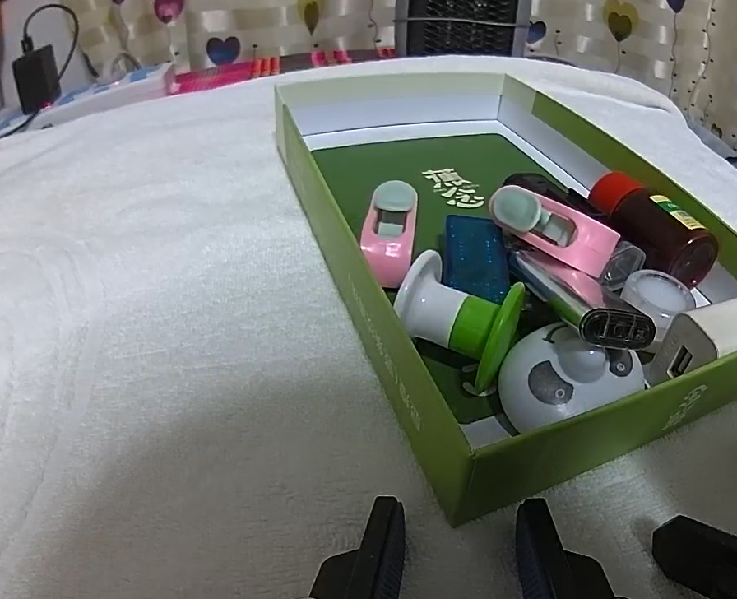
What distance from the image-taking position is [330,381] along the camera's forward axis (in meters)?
0.15

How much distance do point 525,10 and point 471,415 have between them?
39.6 centimetres

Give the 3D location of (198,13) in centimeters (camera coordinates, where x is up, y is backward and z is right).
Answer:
(39.2, -58.4, -24.2)

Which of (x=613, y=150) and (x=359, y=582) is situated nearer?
(x=359, y=582)

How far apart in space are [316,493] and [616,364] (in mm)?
89

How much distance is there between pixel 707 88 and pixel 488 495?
982 millimetres

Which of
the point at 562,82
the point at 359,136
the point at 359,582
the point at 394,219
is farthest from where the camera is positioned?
the point at 562,82

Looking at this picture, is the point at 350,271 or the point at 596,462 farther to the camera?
the point at 350,271

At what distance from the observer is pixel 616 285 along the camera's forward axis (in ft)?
0.53

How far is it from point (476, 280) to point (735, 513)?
110mm

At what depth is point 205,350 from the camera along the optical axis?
0.547 feet

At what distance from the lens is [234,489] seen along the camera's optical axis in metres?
0.13

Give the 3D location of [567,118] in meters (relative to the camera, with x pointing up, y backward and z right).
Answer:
(0.102, -0.249, 0.103)

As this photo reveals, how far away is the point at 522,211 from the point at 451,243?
0.03m

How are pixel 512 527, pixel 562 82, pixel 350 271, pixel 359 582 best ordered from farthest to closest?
pixel 562 82 → pixel 350 271 → pixel 512 527 → pixel 359 582

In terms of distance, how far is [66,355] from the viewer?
0.17 metres

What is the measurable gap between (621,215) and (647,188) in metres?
0.02

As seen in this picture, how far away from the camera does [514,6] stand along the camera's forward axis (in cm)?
37.8

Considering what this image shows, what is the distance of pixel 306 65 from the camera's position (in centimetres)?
50.6

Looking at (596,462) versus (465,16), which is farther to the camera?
(465,16)

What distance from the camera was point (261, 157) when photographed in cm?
28.2

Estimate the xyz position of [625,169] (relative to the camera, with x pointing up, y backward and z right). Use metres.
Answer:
(0.066, -0.215, 0.119)

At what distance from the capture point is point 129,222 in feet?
0.78
